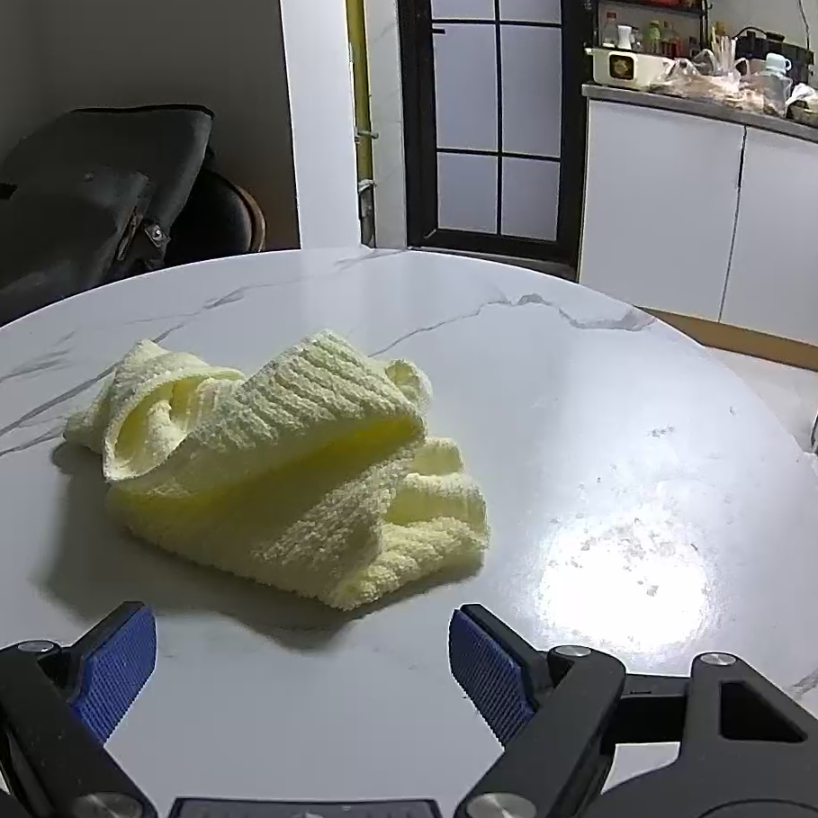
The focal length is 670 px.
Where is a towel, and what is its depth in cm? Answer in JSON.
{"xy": [302, 475], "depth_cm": 24.7}
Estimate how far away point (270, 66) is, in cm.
81.5
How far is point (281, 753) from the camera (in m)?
0.188
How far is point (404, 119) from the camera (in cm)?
232.9
